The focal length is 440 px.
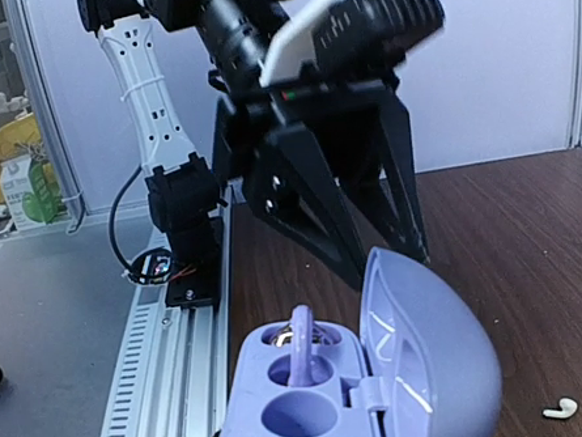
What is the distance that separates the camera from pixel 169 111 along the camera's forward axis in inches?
19.79

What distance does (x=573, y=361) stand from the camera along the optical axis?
1.200 ft

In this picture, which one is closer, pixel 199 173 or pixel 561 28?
pixel 199 173

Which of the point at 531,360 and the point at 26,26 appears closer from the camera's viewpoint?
the point at 531,360

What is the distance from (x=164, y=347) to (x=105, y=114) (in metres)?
0.430

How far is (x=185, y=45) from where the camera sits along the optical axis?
659 millimetres

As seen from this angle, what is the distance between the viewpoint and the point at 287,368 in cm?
8.8

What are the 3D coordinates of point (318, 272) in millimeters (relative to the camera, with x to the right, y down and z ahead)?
(34, 68, 554)

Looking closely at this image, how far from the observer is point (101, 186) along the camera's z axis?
29.97 inches

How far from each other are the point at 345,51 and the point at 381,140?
0.056m

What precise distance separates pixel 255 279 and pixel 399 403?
497 mm

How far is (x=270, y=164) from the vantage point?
0.204 m

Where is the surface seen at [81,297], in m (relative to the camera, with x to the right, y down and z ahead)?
(-0.290, 0.110, 0.564)

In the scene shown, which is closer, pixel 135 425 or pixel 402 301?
pixel 402 301

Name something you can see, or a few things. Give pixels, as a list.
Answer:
- charging case [310,427]

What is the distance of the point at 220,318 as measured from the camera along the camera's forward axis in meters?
0.502

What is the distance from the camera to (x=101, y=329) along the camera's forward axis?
0.504 m

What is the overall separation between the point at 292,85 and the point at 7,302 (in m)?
0.598
